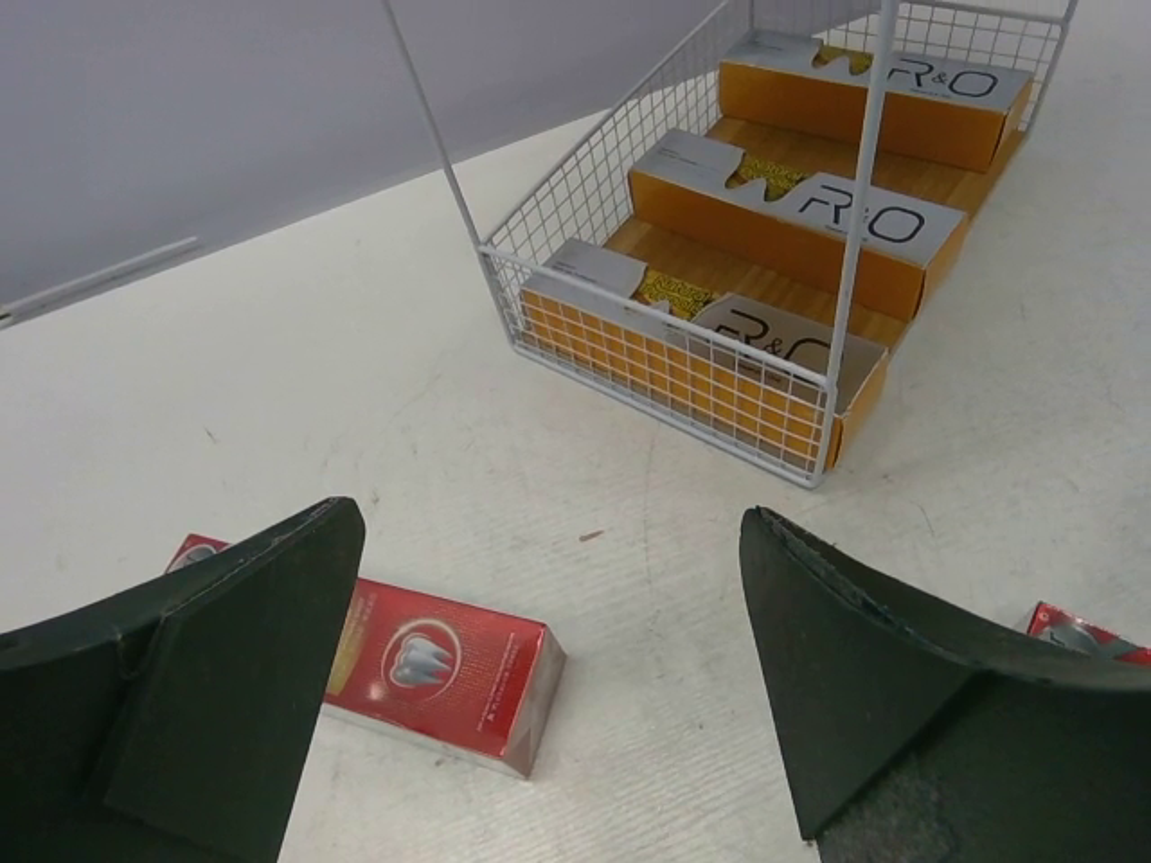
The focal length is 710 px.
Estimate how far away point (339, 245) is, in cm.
52.6
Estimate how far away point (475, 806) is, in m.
0.29
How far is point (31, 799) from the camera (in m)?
0.06
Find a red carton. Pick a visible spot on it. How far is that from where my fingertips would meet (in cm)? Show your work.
Where the fingertips would meet: at (547, 521), depth ≈ 14.9 cm
Red carton: at (457, 678), depth ≈ 28.2 cm
Forward = object depth − fingertip depth = 28.2 − 14.9 = 13.3 cm
Right of the fingertips ≈ -4.1 cm
Down from the fingertips ≈ 7.9 cm
Distance = √(forward² + right² + down²) = √(13.3² + (-4.1)² + 7.9²) = 16.0 cm
